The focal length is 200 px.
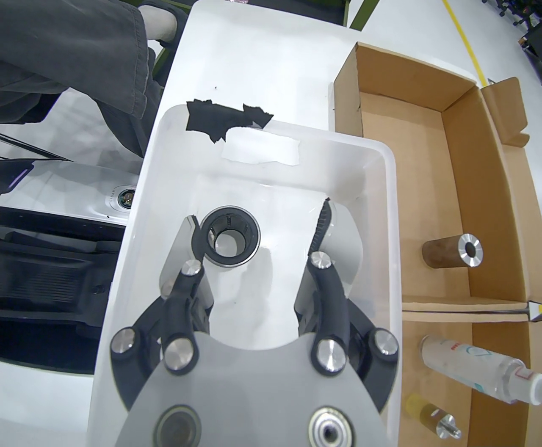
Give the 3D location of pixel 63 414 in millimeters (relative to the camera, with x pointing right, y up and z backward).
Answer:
(-393, -389, -336)

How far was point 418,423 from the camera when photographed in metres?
0.210

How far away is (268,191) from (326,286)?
18.9cm

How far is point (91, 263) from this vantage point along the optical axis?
48.6cm

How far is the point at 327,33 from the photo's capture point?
13.50 inches

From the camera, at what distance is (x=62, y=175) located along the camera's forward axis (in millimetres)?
448

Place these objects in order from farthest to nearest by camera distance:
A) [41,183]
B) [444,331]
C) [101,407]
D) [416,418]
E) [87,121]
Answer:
[87,121]
[41,183]
[444,331]
[416,418]
[101,407]

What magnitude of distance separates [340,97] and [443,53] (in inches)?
80.71

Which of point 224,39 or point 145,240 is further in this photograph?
point 224,39

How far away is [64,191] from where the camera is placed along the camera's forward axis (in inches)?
17.02

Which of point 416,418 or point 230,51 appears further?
point 230,51

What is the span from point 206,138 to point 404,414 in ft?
1.220

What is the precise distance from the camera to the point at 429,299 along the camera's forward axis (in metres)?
0.218

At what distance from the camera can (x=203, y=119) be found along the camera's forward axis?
6.52 inches

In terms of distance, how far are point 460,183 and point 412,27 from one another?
6.696 ft

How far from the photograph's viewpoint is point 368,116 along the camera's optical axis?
0.305m

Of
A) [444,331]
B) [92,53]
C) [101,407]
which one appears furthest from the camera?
[92,53]

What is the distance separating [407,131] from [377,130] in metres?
0.055

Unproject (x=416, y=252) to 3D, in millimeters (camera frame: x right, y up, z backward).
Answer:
(203, -49, -262)

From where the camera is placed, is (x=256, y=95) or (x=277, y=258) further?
(x=256, y=95)

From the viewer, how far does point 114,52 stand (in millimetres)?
304

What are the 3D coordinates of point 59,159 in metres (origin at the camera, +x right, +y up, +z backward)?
(-0.522, 0.143, -0.485)

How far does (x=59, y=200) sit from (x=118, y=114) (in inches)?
9.19
